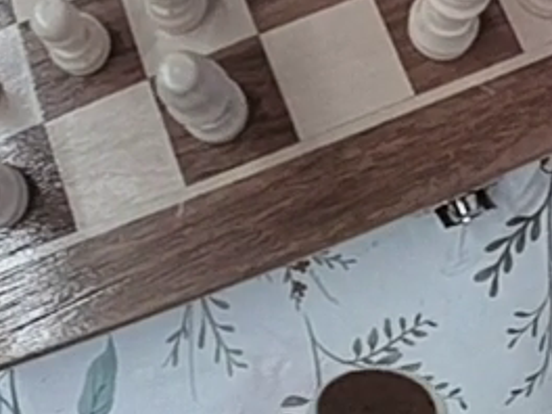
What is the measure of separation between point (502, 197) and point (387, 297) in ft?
0.14

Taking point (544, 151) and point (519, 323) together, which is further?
point (519, 323)

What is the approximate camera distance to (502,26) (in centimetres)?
17.1

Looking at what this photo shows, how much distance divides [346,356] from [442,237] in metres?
0.04

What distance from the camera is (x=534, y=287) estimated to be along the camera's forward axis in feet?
0.62

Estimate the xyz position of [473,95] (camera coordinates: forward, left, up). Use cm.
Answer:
(17.1, -4.9, 2.7)

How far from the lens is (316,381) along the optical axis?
19.4 centimetres

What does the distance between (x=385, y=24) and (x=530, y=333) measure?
3.69 inches

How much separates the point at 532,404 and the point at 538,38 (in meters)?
0.10

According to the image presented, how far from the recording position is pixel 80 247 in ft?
0.58

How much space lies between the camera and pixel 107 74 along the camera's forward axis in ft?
0.59

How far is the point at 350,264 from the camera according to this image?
0.20 meters

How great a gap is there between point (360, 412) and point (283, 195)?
0.320ft

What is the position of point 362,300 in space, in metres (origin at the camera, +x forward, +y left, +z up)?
(0.194, -0.023, -0.026)

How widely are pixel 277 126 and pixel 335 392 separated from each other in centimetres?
10.2

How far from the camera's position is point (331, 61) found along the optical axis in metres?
0.17

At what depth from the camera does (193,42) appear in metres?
0.18

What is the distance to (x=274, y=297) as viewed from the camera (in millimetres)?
197

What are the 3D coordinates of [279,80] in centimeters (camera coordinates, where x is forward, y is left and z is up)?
(17.6, -0.1, 3.1)
